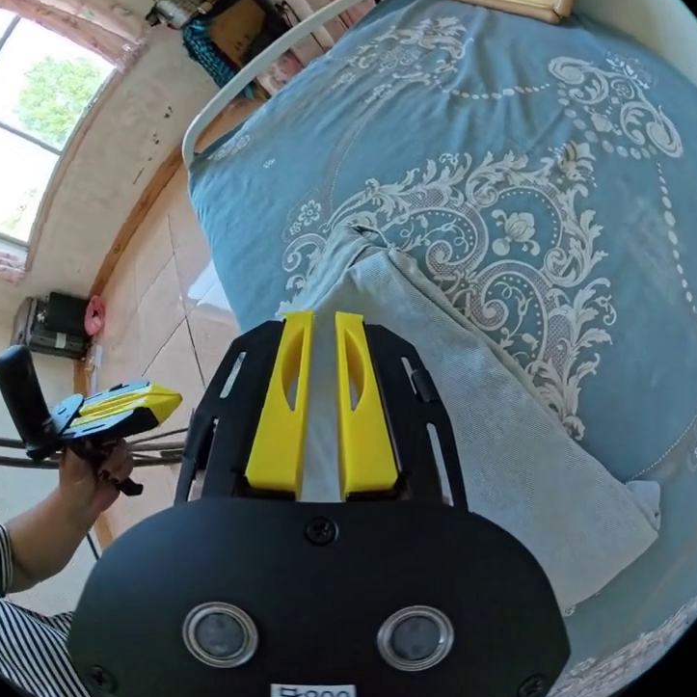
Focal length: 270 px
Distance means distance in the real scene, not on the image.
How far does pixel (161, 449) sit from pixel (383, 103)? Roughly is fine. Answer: 1.84 meters
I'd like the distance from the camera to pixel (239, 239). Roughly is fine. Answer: 0.54 meters
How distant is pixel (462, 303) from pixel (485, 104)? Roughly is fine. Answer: 0.39 meters
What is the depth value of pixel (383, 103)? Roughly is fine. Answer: 0.43 meters
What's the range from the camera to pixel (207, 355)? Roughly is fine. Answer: 1.66 meters
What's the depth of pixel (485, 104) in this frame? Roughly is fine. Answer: 0.33 meters
